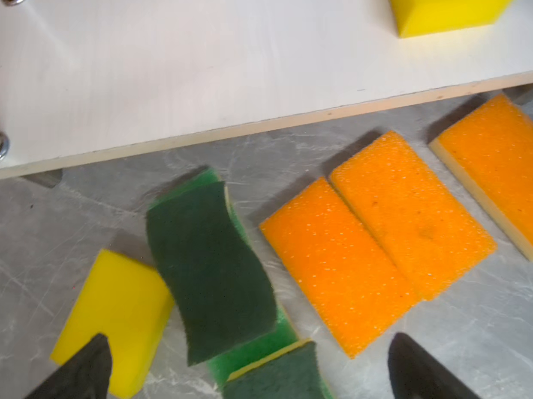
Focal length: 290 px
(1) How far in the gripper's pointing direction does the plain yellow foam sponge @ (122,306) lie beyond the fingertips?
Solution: That'd be 10.5 cm.
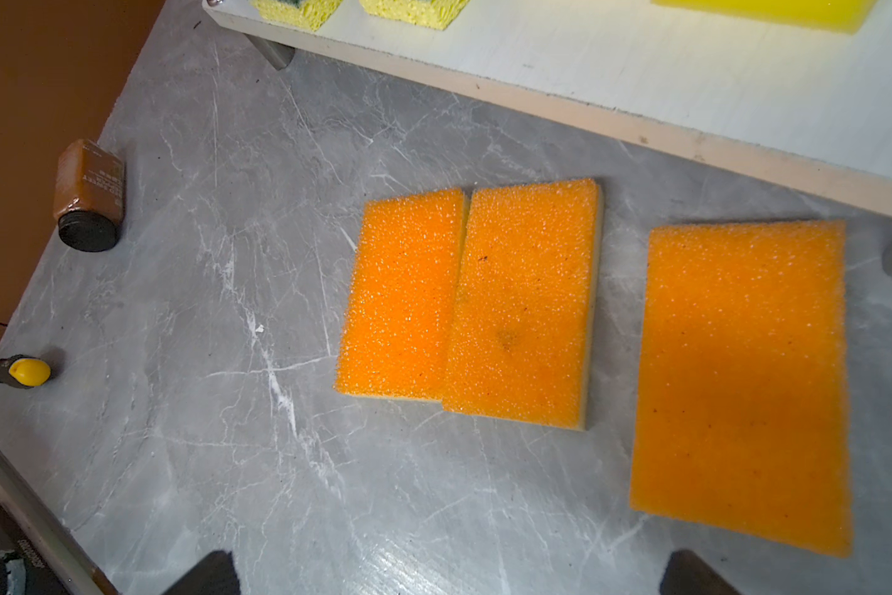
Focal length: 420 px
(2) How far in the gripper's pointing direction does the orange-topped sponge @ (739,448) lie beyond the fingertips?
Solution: That'd be 6.0 cm.
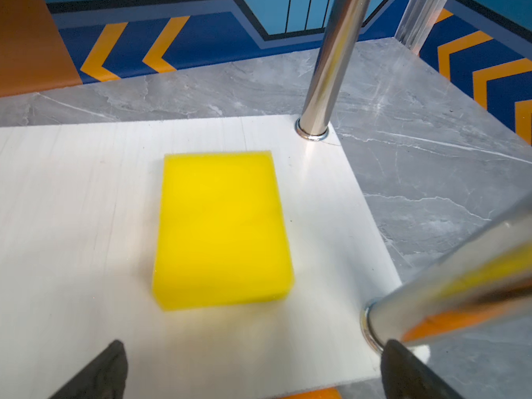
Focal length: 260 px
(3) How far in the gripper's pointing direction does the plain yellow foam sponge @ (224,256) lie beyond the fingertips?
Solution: That'd be 4.8 cm.
